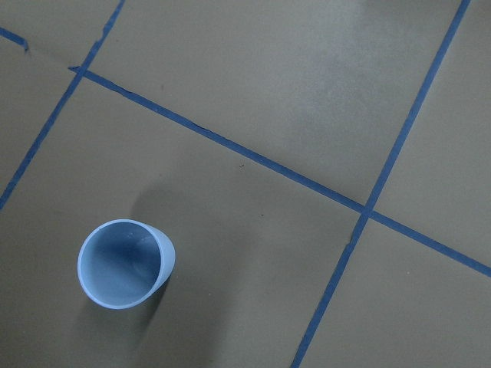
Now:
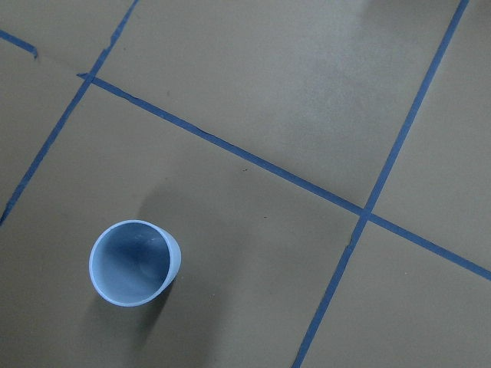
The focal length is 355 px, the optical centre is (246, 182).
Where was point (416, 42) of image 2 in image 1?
[421, 31]
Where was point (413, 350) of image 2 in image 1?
[415, 352]
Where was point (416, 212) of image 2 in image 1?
[419, 209]
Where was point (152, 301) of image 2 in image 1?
[144, 303]
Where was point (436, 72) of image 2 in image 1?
[442, 62]
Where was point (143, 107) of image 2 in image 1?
[136, 101]
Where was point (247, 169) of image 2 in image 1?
[244, 164]
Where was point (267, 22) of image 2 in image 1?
[265, 11]
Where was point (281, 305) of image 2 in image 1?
[278, 305]
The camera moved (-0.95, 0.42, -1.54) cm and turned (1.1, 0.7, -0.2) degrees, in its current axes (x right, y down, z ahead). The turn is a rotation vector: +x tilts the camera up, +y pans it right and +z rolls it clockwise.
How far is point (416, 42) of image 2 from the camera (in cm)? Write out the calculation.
Same point in image 1: (421, 31)
Lens distortion: small
Without the rotation = (421, 31) rotated by (-1.1, -0.7, 0.2) degrees = (415, 40)
Shift in y = 40 − 42 = -2 px, too small to triangulate
Depth ≈ 47.9 cm
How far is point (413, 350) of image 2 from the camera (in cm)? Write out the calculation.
Same point in image 1: (415, 352)
Lens distortion: small
Without the rotation = (415, 352) rotated by (-1.1, -0.7, 0.2) degrees = (411, 360)
Shift in y = 360 − 350 = 10 px
Pixels from centre = 360 − 182 = 178 px
Depth = (focal length × move down − pixels from centre × move ahead) ÷ shift = (355 × 0.42 − 178 × (-1.54)) ÷ 10 = (149.1 − (-274.12)) ÷ 10 = 423.22 ÷ 10 = 42.3 cm
